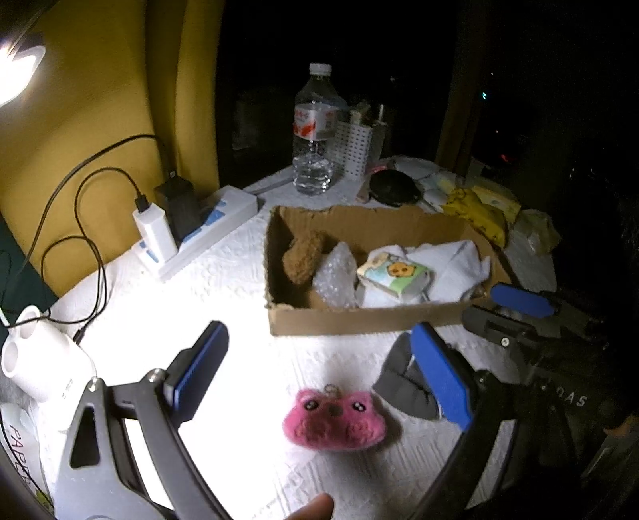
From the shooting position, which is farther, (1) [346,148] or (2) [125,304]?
(1) [346,148]

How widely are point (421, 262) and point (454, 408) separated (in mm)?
223

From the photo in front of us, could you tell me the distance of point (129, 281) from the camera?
0.787 feet

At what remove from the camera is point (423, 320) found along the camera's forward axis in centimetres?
21.8

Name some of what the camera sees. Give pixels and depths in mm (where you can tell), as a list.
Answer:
- cardboard box (360, 318): 197 mm
- pink plush toy (334, 420): 146 mm
- white holder (36, 360)
- power strip (200, 236): 281 mm

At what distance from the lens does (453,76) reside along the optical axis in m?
0.540

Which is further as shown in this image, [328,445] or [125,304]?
[125,304]

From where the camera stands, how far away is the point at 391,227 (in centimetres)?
29.1

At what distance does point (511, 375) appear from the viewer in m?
0.201

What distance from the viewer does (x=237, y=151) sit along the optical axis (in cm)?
54.2

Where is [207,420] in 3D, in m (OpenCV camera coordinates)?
(-0.093, 0.137, 0.157)

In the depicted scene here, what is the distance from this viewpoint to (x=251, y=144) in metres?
0.574

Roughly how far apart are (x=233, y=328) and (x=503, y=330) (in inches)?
8.95

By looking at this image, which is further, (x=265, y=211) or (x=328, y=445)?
(x=265, y=211)

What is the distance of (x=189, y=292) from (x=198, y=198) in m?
0.154

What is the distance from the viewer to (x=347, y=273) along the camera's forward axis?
0.250 meters

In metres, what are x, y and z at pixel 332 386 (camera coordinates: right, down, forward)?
(0.013, 0.115, 0.197)

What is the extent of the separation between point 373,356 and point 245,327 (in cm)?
12.9
